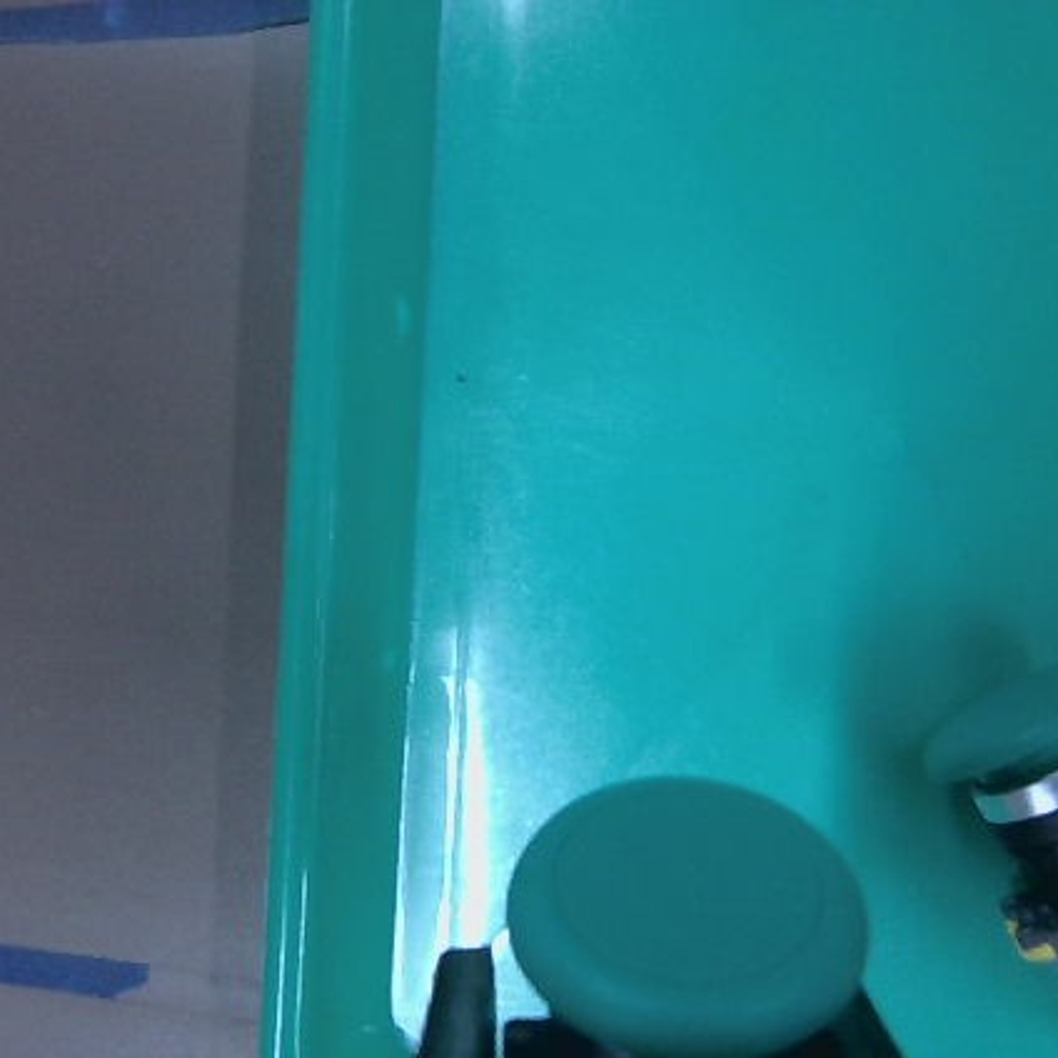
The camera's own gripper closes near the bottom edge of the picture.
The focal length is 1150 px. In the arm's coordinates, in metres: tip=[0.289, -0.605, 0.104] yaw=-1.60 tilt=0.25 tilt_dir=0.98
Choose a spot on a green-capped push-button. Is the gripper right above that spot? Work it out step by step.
Green-capped push-button: pixel (684, 917)
Where the gripper would land: (641, 1024)
Gap right in the picture: about 0.009 m
Gap up in the picture: about 0.021 m
Picture right, in the arm's axes = (cos(yaw), sin(yaw)) = (cos(-1.60), sin(-1.60)) = (-0.029, -1.000)
Picture up, in the arm's axes = (-sin(yaw), cos(yaw)) = (1.000, -0.029)
Move = gap right * picture right + gap up * picture up = 0.009 * (-0.029, -1.000) + 0.021 * (1.000, -0.029) = (0.021, -0.010) m
Goal = tip + move = (0.289, -0.605) + (0.021, -0.010) = (0.310, -0.615) m
Length of the move = sqrt(0.021^2 + (-0.010)^2) = 0.023 m
Lined up (within 0.02 m)? 0.023 >= 0.02, so no
